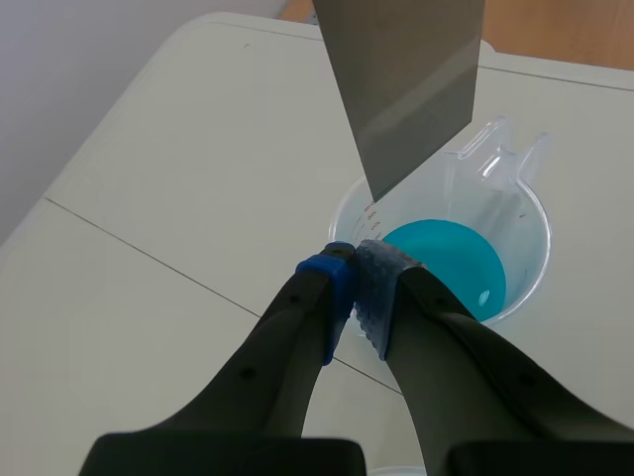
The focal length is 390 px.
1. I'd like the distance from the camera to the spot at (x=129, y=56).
552 mm
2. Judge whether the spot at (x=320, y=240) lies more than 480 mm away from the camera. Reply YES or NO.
NO
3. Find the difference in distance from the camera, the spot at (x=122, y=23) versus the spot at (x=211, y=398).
465 mm
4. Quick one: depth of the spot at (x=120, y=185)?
369 mm
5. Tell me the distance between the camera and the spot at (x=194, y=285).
301 mm
